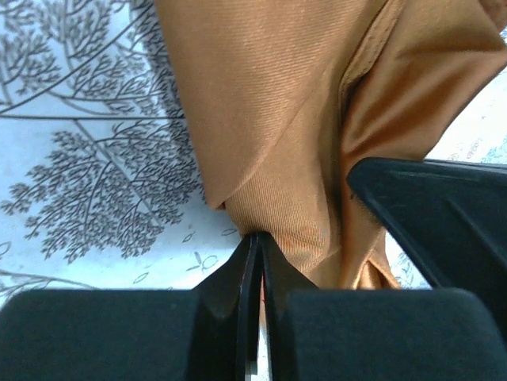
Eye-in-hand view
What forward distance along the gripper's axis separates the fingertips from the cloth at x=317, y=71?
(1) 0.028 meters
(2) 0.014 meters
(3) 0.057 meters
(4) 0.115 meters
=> (2) 0.014 meters
